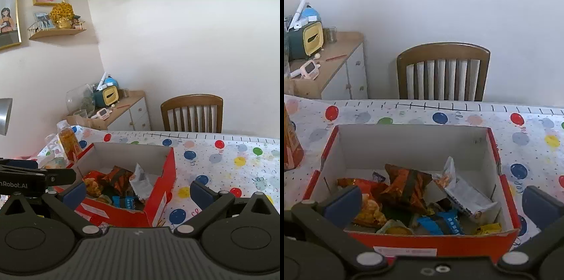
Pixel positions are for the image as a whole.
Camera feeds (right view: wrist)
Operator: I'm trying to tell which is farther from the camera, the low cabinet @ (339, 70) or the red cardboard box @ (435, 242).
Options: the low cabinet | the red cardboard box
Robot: the low cabinet
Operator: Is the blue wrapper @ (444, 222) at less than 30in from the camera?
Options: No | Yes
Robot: Yes
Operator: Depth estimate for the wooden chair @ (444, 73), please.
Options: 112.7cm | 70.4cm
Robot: 112.7cm
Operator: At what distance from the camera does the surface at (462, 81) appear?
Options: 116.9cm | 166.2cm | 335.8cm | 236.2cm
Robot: 116.9cm
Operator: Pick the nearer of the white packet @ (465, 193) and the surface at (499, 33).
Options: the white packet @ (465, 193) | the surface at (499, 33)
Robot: the white packet @ (465, 193)
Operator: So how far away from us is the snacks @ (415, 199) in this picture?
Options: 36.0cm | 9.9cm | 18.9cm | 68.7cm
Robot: 36.0cm
